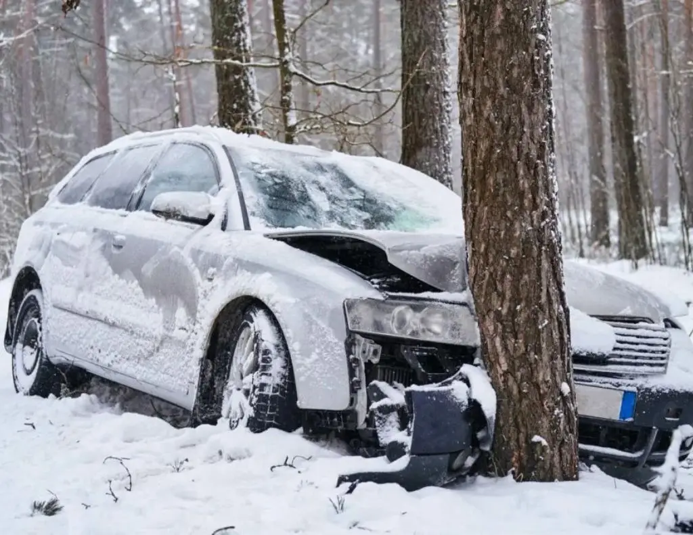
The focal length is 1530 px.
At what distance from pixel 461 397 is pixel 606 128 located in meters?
51.6

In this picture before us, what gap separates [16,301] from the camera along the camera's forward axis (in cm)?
1183

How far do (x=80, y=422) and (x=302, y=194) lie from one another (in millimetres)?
1789

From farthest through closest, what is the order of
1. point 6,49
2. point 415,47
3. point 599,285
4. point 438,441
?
point 6,49 → point 415,47 → point 599,285 → point 438,441

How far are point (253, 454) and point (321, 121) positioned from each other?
9970 millimetres

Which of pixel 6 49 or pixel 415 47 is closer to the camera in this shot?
pixel 415 47

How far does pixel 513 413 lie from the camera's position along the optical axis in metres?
5.97

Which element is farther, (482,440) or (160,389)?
(160,389)

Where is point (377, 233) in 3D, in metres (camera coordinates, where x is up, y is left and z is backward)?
(0.16, -0.15, -7.33)

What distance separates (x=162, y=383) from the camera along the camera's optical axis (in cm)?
822

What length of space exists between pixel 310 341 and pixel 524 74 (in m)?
1.46

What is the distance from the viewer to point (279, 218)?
8.16 m

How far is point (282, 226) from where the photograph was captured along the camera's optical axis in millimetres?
8039

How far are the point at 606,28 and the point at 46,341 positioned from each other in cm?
1503

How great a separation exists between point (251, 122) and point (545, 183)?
990 cm

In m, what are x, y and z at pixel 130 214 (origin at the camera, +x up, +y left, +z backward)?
(0.34, 1.39, -9.84)

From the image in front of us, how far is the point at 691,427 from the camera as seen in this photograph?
641 centimetres

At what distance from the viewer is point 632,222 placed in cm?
2077

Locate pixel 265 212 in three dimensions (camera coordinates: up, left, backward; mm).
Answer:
(291, 430, -8148)

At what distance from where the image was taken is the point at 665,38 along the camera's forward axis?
15.3 m

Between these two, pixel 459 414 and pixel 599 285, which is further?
pixel 599 285

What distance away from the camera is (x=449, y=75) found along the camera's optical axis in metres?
14.6

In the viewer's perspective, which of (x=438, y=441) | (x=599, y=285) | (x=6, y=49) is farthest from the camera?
(x=6, y=49)
